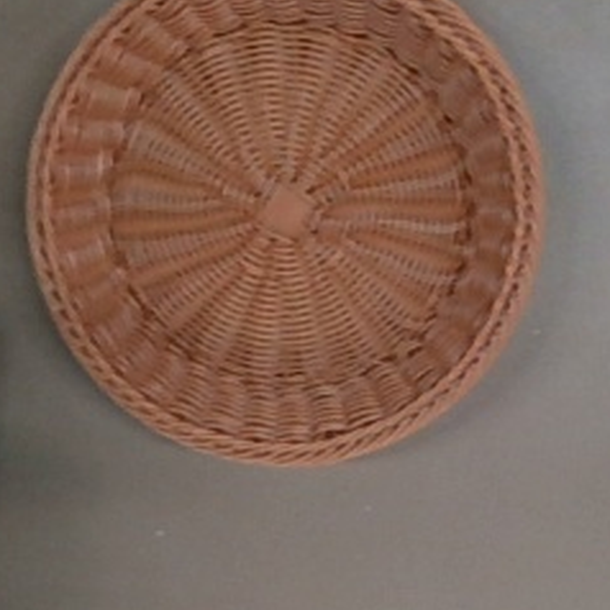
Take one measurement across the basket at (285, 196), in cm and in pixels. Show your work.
Physical span ≈ 29.1 cm
Edges: (29, 202), (542, 202)
Span in pixels = 542 - 29 = 513 px
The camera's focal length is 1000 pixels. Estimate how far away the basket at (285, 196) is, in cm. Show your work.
Distance from the camera = focal length * physical span / span in pixels = 1000 * 29.1 / 513 = 56.7 cm
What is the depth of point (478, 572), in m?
0.67
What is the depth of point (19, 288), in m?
0.64
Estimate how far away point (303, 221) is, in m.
0.60
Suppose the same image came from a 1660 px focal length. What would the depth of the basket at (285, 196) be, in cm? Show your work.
Distance from the camera = focal length * physical span / span in pixels = 1660 * 29.1 / 513 = 94.2 cm
